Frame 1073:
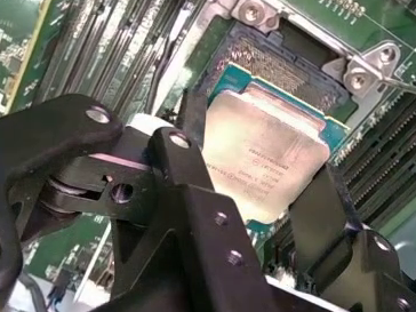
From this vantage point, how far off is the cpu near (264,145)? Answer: 14.5 centimeters.
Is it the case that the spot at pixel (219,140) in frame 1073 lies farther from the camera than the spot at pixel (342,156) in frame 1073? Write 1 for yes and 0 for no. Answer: 0
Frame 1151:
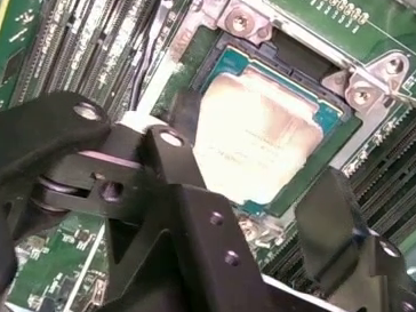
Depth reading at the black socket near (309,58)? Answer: 14.7 centimeters.
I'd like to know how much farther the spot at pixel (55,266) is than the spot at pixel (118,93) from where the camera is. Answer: 5.1 centimeters.
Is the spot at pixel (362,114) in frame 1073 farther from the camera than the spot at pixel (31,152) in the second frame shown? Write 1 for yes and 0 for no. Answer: 1
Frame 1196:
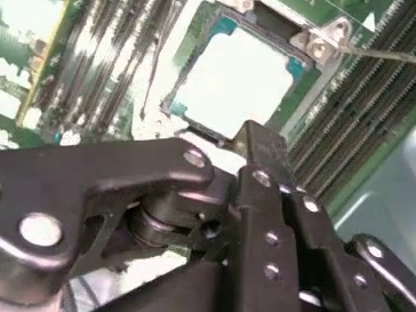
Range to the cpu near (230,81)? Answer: 21.3 centimeters.
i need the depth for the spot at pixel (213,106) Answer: 22.0 centimeters.
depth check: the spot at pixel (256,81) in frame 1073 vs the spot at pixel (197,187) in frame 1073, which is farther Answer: The spot at pixel (256,81) in frame 1073.
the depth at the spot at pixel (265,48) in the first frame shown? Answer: 16.5 centimeters.
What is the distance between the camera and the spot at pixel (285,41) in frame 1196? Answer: 21.0 centimeters.
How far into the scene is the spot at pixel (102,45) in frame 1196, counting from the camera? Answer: 21.2 centimeters.
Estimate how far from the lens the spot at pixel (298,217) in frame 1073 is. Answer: 15.1 centimeters.
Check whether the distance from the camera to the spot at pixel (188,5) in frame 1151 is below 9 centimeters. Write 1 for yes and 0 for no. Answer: 0
